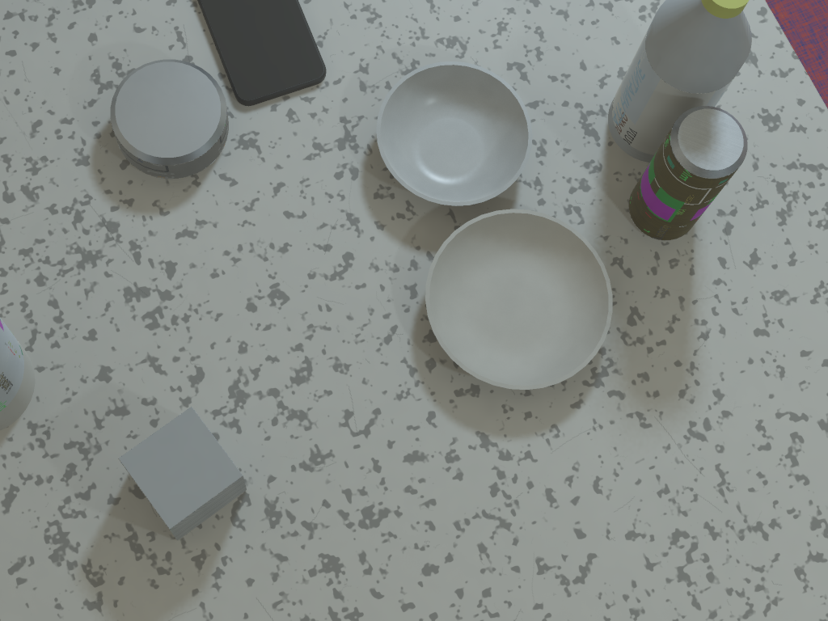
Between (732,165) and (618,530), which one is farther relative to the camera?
(618,530)

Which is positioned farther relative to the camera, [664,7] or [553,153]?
[553,153]

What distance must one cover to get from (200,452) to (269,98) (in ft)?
0.958

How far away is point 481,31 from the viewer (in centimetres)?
108.7

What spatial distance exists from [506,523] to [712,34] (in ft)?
1.196

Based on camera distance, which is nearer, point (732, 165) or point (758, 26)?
point (732, 165)

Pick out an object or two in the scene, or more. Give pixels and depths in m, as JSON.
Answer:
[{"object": "block", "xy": [183, 473], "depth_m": 0.911}]

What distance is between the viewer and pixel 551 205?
1049 millimetres

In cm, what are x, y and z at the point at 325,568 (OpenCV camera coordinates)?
(-6.2, 18.0, 95.9)

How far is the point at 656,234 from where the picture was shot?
1035 mm

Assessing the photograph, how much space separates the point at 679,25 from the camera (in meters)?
0.914

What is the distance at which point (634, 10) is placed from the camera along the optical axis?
3.618 ft

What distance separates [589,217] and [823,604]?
32.8 cm

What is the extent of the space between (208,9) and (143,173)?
0.141 m

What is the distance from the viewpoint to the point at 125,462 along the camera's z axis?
911 mm

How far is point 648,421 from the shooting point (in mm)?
1007

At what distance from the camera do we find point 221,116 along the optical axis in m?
1.012

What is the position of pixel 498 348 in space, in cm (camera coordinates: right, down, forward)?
(6.2, 2.8, 101.0)
